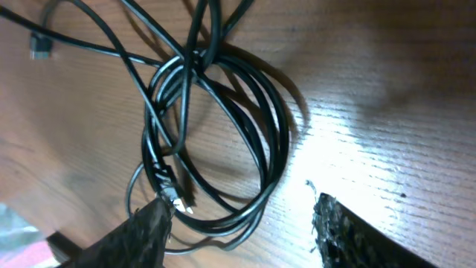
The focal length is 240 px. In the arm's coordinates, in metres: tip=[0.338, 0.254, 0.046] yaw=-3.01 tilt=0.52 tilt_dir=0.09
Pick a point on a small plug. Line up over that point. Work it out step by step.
Small plug: at (40, 42)
Going straight down, the gripper lands at: (277, 168)
Offset right in the image ≈ -0.231 m
Offset up in the image ≈ 0.059 m
Image right, in the arm's axes = (cos(yaw), sin(yaw)) = (cos(-3.01), sin(-3.01)) = (-0.991, -0.131)
Image up, in the arm's axes = (-sin(yaw), cos(yaw)) = (0.131, -0.991)
Move = offset right · image right + offset up · image up = -0.231 · (-0.991, -0.131) + 0.059 · (0.131, -0.991) = (0.237, -0.028) m
New position = tip + move = (0.338, 0.254) + (0.237, -0.028) = (0.575, 0.226) m
Length of the move = √(0.237² + (-0.028)²) = 0.239 m
Lined up before moving (within 0.02 m)? 0.239 ≥ 0.02, so no
